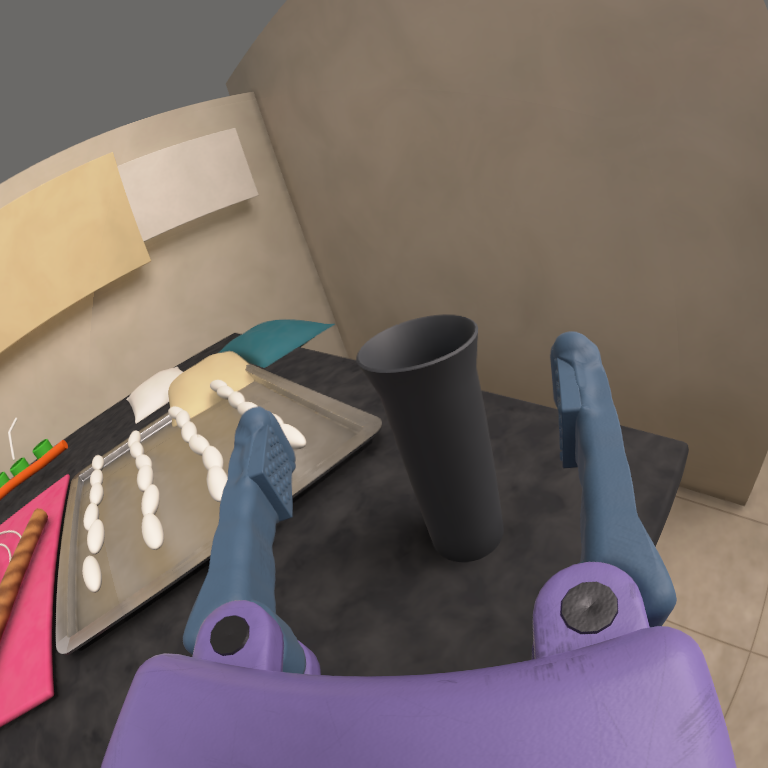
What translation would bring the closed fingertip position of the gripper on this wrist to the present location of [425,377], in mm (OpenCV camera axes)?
(15, -11, 97)

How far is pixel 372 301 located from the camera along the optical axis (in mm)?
1844

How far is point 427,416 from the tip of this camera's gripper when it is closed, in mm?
119

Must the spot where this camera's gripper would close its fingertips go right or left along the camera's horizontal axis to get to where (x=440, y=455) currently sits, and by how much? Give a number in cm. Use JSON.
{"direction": "right", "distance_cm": 3.1}

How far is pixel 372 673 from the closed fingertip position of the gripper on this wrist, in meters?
0.269

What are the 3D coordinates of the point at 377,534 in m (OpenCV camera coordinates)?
(-0.007, 0.169, 0.399)

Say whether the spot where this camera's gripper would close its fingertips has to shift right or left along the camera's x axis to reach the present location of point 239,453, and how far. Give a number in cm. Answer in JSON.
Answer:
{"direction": "left", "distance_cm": 6.0}

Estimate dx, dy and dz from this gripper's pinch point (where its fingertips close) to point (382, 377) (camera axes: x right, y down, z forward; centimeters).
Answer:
(-1.1, -1.1, 10.5)

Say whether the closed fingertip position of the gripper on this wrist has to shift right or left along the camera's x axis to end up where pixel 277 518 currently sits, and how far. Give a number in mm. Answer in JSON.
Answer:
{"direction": "left", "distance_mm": 45}

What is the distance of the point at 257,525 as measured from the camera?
0.097 metres

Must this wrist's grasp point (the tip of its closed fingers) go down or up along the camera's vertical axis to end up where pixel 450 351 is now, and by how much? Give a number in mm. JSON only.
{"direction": "up", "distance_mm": 33}

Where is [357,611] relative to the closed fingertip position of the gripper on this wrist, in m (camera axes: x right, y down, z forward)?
(-0.036, 0.212, 0.181)

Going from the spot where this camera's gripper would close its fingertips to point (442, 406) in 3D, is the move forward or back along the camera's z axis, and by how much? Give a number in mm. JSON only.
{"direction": "forward", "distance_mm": 113}

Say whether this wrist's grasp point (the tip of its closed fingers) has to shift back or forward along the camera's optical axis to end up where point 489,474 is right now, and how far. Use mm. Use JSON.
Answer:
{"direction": "forward", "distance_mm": 161}

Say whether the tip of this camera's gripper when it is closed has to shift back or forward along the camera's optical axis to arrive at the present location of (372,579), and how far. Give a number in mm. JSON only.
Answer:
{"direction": "forward", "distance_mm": 211}

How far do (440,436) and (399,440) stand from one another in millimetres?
37

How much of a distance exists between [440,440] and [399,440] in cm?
3.5

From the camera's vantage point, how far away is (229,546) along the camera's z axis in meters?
0.083

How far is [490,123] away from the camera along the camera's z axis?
0.900 meters

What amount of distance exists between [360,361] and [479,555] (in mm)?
221
